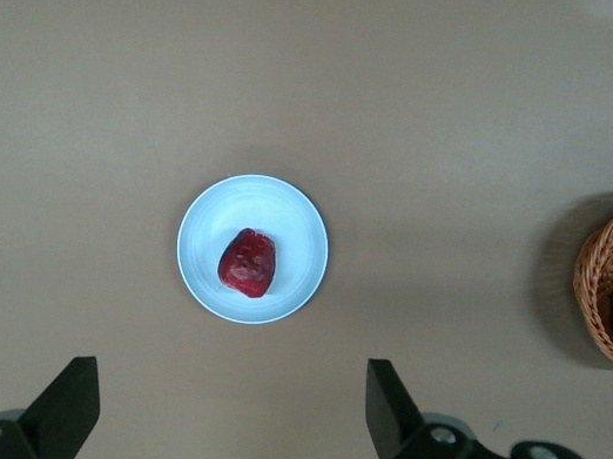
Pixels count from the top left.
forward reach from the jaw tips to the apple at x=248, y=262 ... 376 mm
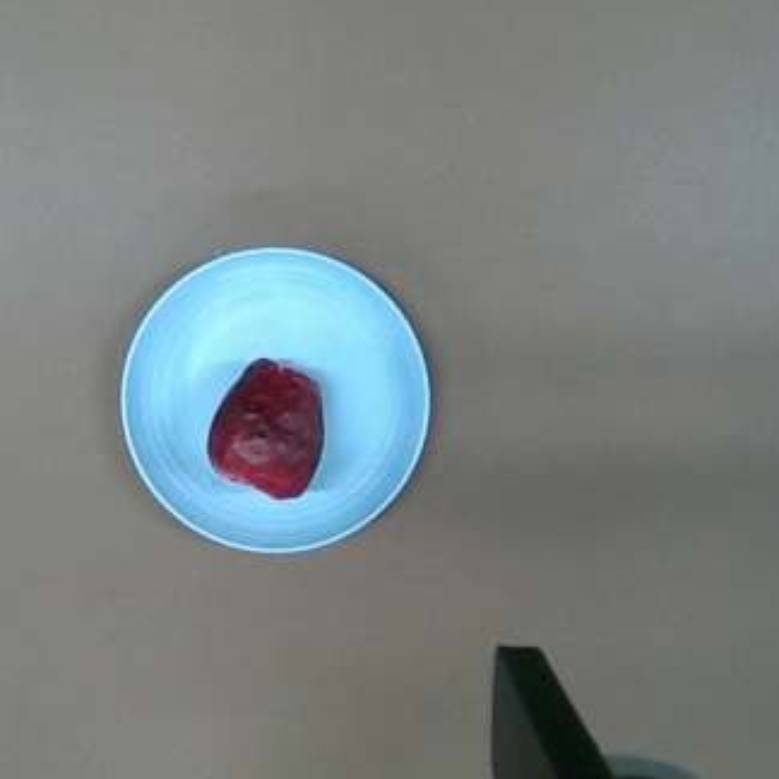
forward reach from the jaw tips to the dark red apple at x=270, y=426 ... 379 mm
